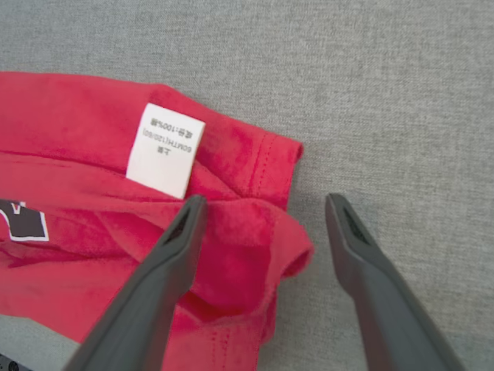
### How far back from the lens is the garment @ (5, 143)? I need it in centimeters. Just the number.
16.1

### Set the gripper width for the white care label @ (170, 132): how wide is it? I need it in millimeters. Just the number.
25

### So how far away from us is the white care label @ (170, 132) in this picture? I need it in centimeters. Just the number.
11.4

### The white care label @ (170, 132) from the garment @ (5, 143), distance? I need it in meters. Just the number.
0.116

